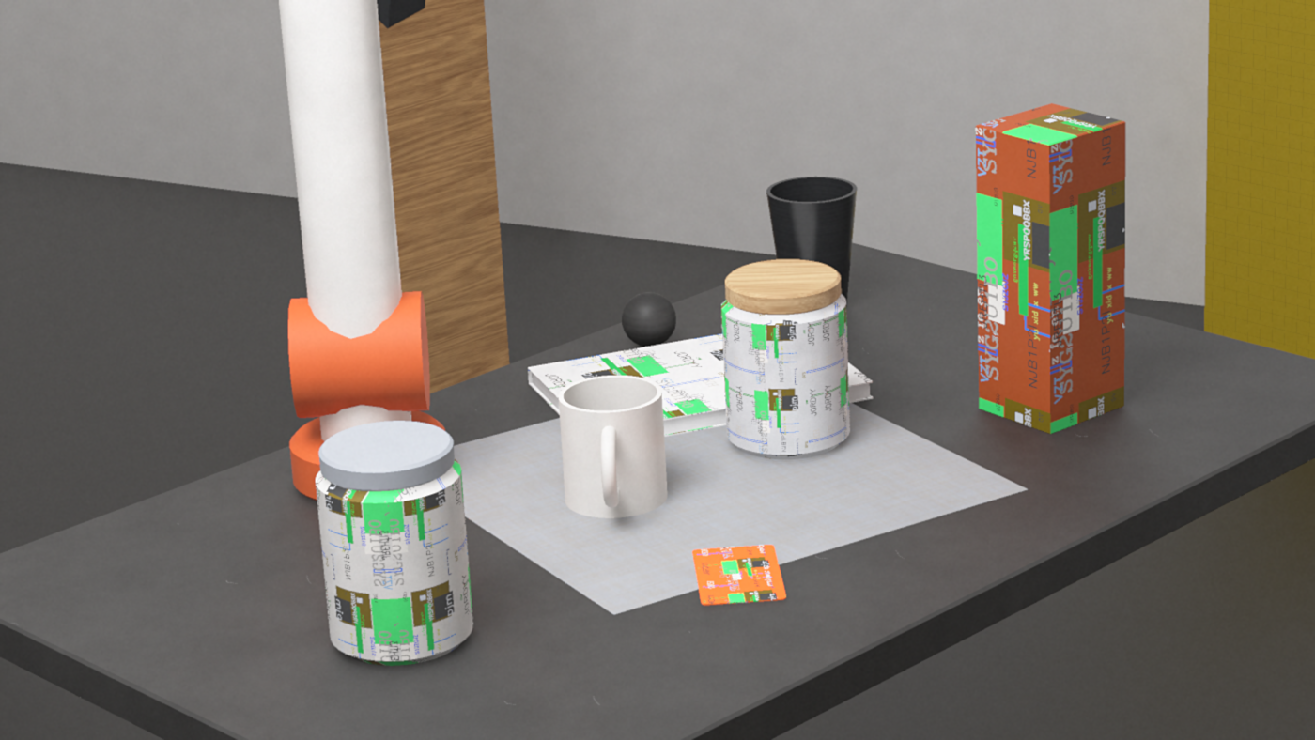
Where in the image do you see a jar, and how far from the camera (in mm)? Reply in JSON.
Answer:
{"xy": [785, 359], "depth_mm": 2115}

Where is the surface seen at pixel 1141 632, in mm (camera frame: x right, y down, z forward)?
(562, 304, 3535)

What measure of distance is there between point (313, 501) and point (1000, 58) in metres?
2.66

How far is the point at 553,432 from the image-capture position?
2.22 m

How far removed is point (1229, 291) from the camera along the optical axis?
13.959 ft

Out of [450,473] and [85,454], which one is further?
[85,454]

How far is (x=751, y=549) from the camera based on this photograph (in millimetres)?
2002

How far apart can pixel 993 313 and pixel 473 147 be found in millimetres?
1847

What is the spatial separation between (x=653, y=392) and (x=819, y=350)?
12.4 cm

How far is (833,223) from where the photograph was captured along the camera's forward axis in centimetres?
239.3

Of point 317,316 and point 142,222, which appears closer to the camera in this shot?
point 317,316

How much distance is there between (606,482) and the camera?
6.614ft

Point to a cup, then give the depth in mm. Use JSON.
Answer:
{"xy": [814, 222], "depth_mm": 2389}

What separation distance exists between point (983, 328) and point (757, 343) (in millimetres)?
183

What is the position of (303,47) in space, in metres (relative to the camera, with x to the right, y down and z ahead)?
(-0.233, -0.212, 2.004)

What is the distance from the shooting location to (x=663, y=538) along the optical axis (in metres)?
2.03

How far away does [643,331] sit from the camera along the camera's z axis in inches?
92.79

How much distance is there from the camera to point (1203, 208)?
4525mm

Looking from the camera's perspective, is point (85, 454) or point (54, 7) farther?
point (54, 7)
